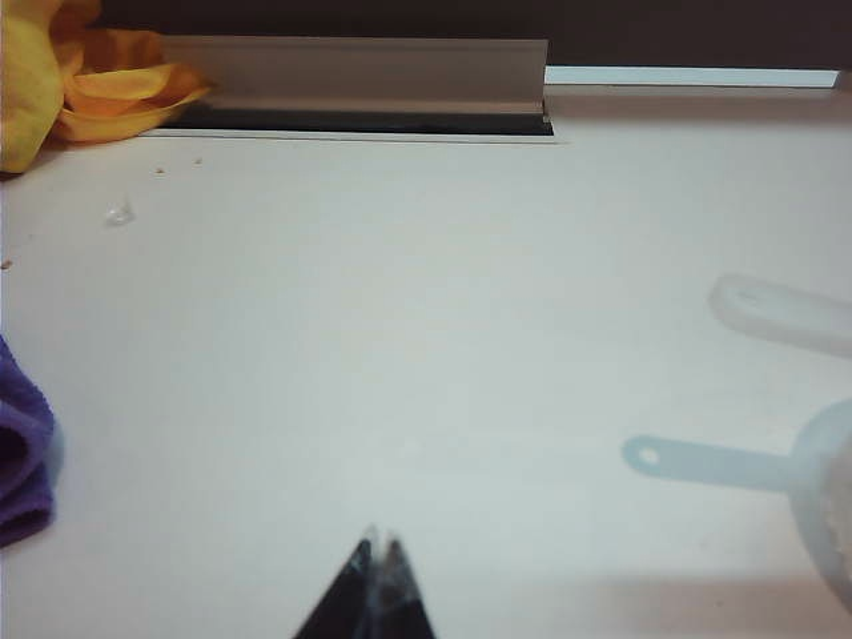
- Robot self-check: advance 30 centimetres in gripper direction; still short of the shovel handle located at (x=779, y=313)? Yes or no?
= no
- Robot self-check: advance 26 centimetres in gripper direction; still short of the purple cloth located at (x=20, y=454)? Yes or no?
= no
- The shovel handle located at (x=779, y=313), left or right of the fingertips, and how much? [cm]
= right 19.3
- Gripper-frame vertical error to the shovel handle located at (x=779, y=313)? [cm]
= down 7.7
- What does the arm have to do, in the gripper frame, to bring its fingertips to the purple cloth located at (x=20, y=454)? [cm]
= left 15.1 / down 7.8 / forward 11.2
